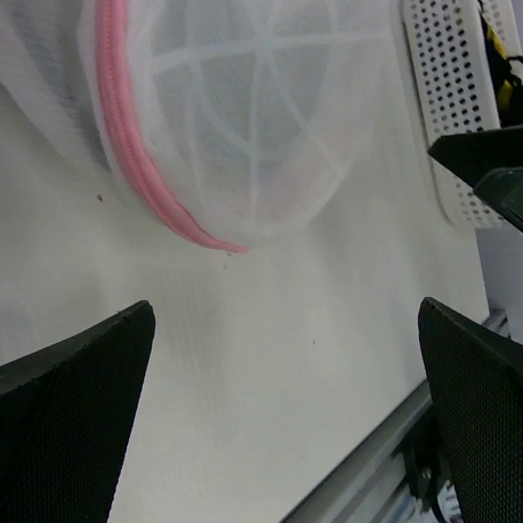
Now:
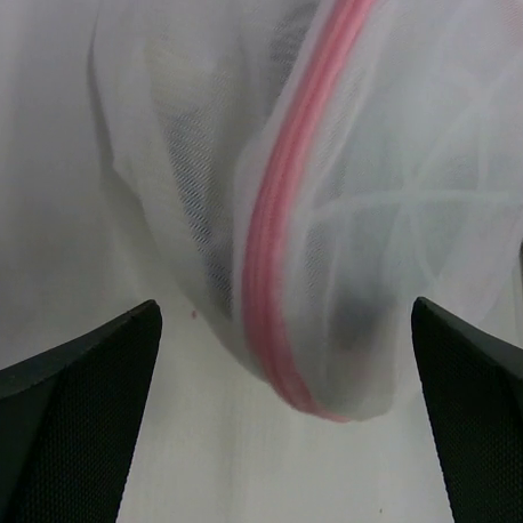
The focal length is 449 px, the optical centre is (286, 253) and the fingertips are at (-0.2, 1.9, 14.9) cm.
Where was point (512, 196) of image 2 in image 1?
[367, 35]
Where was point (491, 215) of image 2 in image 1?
[351, 54]
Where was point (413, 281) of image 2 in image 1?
[285, 126]
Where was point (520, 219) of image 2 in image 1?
[379, 56]
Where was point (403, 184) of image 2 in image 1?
[254, 32]
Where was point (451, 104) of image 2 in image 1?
out of view
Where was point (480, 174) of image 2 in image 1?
[331, 16]
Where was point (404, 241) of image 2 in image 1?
[268, 88]
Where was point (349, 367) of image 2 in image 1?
[233, 201]
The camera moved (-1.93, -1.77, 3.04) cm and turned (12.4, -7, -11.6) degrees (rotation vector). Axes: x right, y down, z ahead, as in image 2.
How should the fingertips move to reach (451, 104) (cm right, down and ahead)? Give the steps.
Match in image 1: out of view, so can't triangulate
Depth by eye ≈ 14.9 cm
Right of the camera = (x - centre x) · depth / focal length = (451 - 286) · 14.9 / 449 = 5.5 cm
Down from the camera = (y - centre y) · depth / focal length = (104 - 253) · 14.9 / 449 = -4.9 cm
From the fingertips = (right, down, depth) - fingertips = (5.5, -4.9, 14.9) - (-0.2, 1.9, 14.9) = (5.7, -6.8, 0.0) cm
Between the fingers? no
